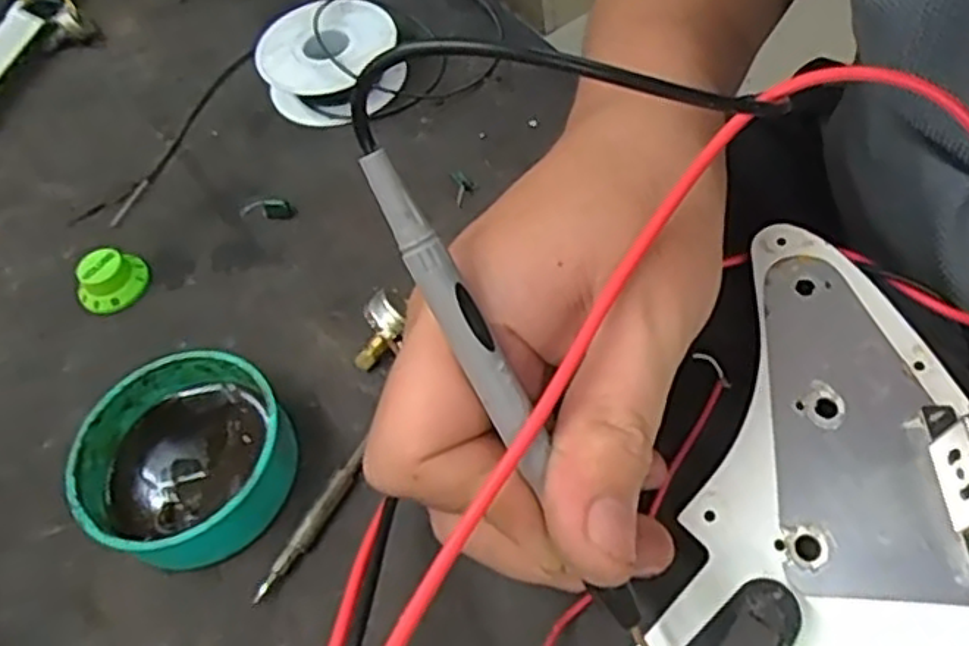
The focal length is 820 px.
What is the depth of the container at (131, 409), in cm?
25.6
